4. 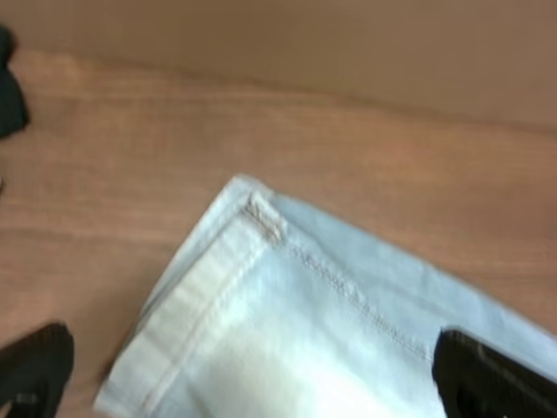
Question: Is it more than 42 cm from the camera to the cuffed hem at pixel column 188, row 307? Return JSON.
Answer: {"result": false}

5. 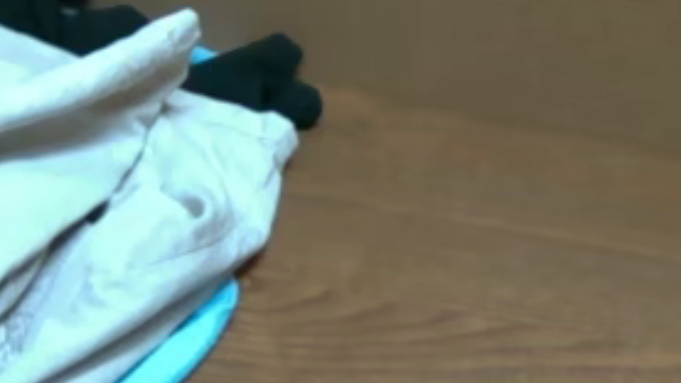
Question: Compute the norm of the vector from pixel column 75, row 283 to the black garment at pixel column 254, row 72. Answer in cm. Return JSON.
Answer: {"result_cm": 25.9}

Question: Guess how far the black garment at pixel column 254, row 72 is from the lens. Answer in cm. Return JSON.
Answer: {"result_cm": 54.6}

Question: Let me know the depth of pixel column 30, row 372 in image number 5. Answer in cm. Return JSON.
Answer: {"result_cm": 28.3}

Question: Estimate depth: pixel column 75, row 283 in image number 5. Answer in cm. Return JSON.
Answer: {"result_cm": 31.6}

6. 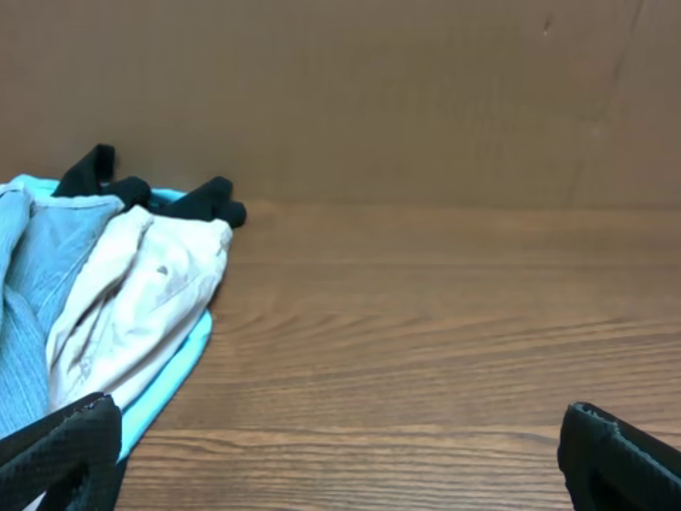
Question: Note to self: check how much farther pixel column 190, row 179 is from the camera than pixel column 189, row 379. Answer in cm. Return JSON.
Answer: {"result_cm": 26.7}

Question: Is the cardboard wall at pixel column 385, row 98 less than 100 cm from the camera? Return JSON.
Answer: {"result": true}

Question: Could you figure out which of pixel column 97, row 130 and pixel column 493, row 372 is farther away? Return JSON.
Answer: {"result": "pixel column 97, row 130"}

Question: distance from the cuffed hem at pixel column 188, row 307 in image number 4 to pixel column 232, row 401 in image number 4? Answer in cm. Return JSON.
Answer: {"result_cm": 7.4}

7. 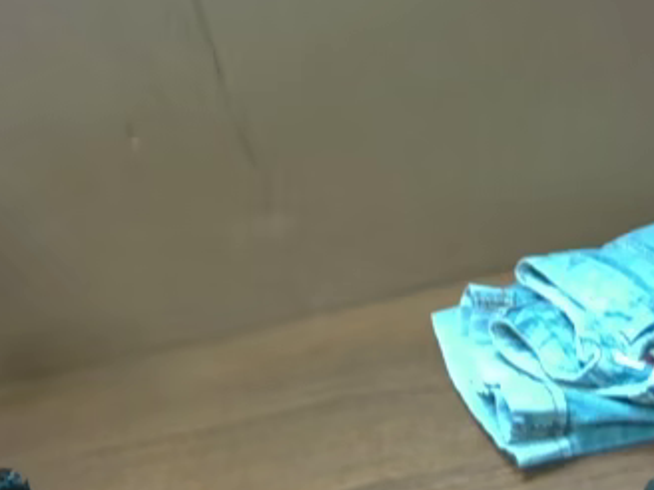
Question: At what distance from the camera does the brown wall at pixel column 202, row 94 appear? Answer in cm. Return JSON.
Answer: {"result_cm": 57.1}

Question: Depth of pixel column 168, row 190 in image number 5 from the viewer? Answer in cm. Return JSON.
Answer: {"result_cm": 37.9}

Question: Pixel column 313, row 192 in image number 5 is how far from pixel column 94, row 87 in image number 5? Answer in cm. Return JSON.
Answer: {"result_cm": 13.2}

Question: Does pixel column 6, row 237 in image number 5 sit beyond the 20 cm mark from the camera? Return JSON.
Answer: {"result": true}

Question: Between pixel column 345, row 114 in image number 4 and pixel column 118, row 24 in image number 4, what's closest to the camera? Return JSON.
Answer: {"result": "pixel column 118, row 24 in image number 4"}

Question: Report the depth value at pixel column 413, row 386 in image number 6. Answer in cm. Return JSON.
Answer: {"result_cm": 33.2}

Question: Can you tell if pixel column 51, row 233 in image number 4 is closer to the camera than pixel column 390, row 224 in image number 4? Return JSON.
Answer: {"result": true}

